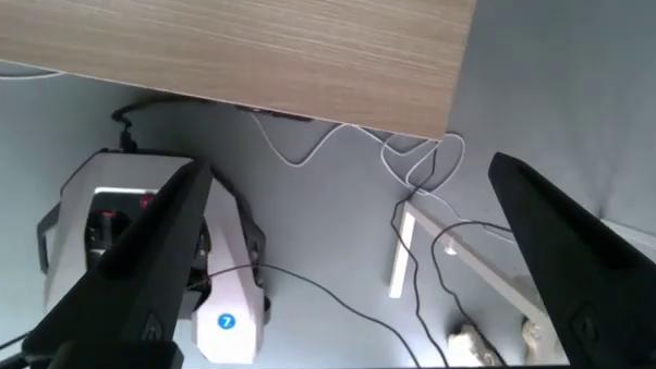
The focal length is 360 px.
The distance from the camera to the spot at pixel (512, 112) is 44.1 in.
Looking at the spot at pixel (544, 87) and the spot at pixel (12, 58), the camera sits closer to the spot at pixel (12, 58).
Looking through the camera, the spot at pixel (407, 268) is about 45.7 in away.
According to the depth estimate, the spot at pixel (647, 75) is 45.0 in from the camera.
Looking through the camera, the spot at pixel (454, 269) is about 46.8 in away.
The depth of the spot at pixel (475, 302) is 47.8 in.
